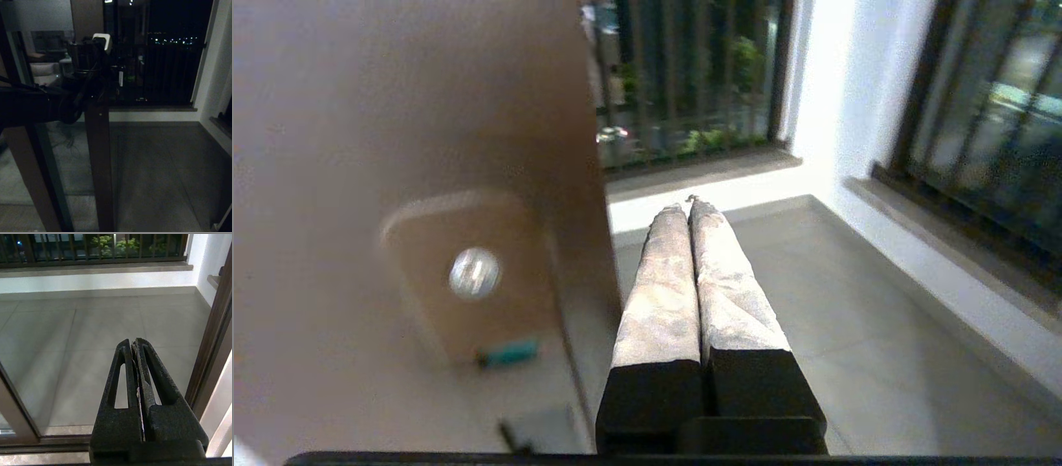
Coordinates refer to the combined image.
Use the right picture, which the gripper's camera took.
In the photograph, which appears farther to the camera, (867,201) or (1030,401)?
(867,201)

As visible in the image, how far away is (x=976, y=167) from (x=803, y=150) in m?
0.74

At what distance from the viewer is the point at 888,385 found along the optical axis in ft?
4.11

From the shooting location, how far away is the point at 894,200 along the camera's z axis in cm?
167.4

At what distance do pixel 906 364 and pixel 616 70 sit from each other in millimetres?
1491

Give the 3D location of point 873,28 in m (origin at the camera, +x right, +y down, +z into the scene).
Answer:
(0.890, -0.821, 1.631)

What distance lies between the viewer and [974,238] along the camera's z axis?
1.42 metres

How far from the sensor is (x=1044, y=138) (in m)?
1.27

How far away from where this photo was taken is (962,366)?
4.269 ft

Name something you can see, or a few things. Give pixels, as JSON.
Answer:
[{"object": "silver lock", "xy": [474, 275]}]

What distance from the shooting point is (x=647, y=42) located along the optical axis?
167.6 centimetres

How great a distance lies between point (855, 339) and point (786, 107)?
1.16 m

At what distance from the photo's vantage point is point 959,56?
4.773 feet

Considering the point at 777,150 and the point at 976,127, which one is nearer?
the point at 976,127

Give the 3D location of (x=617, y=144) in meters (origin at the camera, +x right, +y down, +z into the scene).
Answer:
(-0.131, -0.429, 1.908)

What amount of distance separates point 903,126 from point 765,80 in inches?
23.99

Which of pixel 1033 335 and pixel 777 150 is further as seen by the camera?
pixel 777 150

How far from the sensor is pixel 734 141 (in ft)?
6.76
